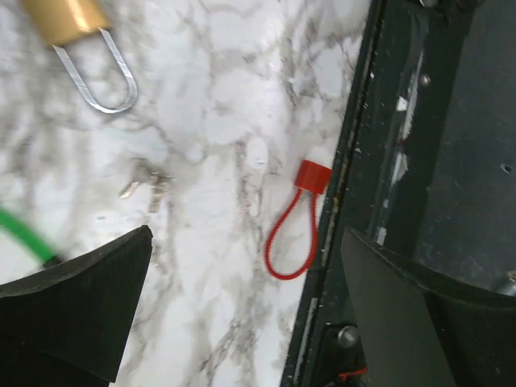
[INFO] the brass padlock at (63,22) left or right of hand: left
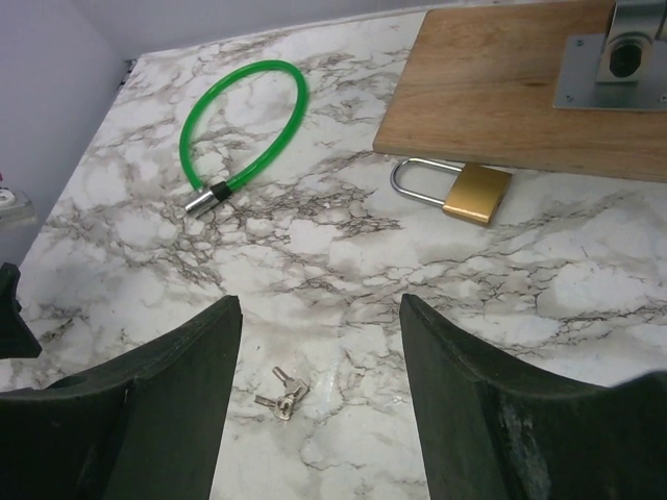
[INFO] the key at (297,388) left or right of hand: left
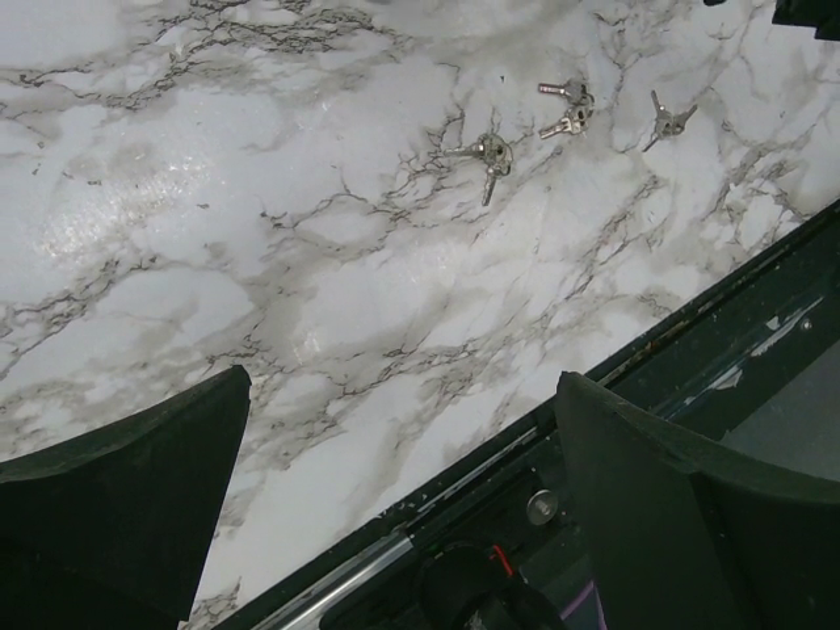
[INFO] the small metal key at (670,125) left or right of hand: right
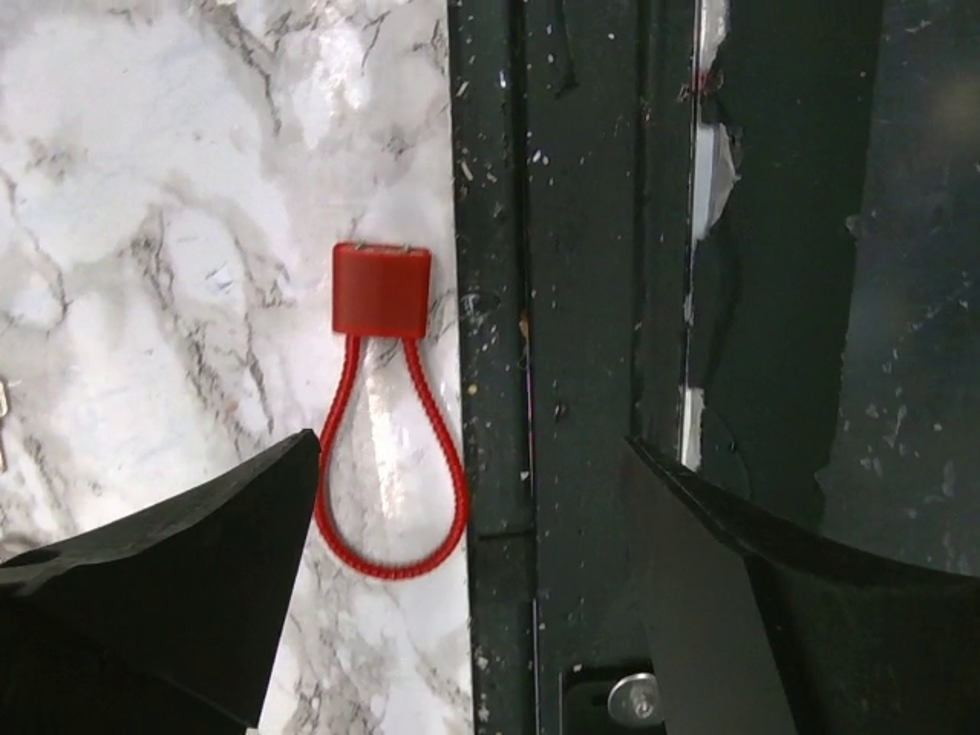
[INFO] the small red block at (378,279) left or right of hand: left
